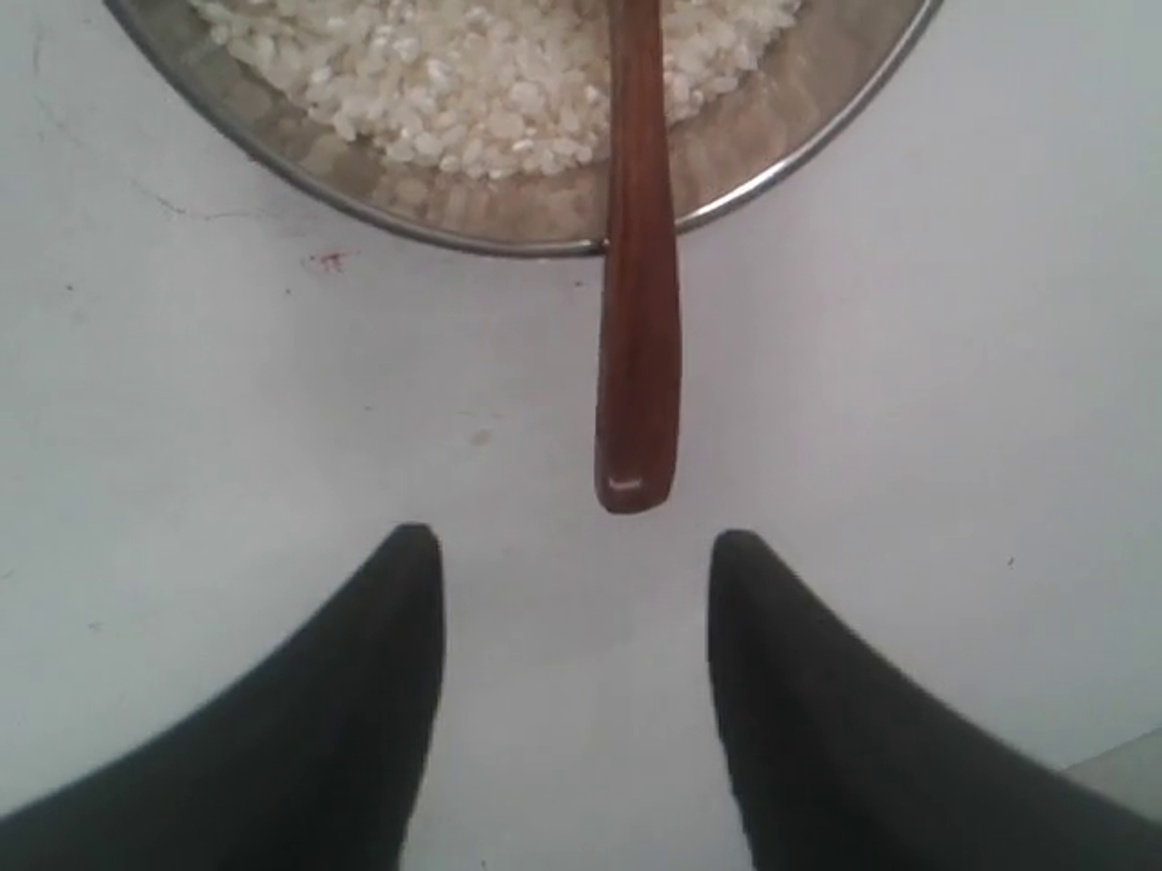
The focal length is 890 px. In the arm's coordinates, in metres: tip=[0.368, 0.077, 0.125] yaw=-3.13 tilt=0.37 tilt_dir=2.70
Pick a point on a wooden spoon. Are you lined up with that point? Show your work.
Wooden spoon: at (640, 380)
Spot straight below the gripper: (416, 294)
Error right in the image: about 0.026 m
Error up in the image: about 0.013 m, ignoring height (the point only appears below the landing spot because of the viewpoint)
Image right, in the arm's axes = (cos(yaw), sin(yaw)) = (cos(-3.13), sin(-3.13)) = (-1.000, -0.012)
Image up, in the arm's axes = (-sin(yaw), cos(yaw)) = (0.012, -1.000)
Move = error right * image right + error up * image up = 0.026 * (-1.000, -0.012) + 0.013 * (0.012, -1.000) = (-0.026, -0.013) m
New position = tip + move = (0.368, 0.077) + (-0.026, -0.013) = (0.342, 0.064) m
Distance to move = sqrt((-0.026)^2 + (-0.013)^2) = 0.029 m
Lined up (within 0.02 m)? 0.029 >= 0.02, so no
